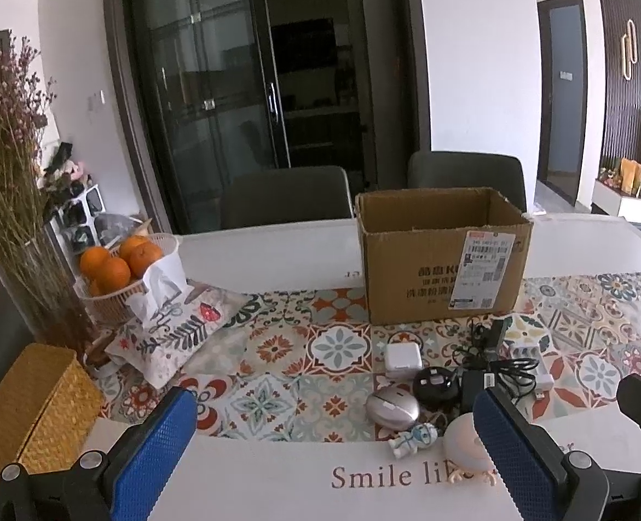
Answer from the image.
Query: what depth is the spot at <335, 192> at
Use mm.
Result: ~877 mm
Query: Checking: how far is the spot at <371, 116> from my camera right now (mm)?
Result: ~1684 mm
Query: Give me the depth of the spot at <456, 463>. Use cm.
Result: ~26.7 cm
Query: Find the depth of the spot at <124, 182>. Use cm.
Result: ~171.5 cm
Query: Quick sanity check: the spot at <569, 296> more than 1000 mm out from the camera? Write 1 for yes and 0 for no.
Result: 0
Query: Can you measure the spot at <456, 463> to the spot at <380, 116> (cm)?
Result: ~172.1 cm
